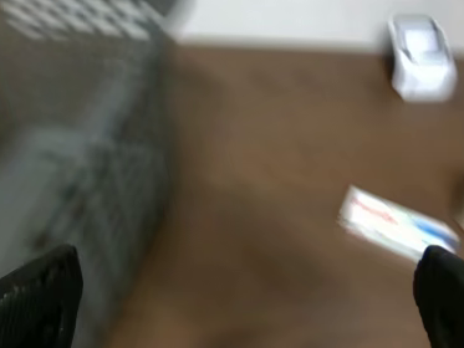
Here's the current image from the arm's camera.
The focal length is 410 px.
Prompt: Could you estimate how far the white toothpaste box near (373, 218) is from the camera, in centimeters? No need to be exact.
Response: 49 centimeters

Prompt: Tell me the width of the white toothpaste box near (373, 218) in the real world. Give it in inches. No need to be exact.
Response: 2 inches

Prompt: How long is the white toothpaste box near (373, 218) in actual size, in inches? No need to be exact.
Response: 6 inches

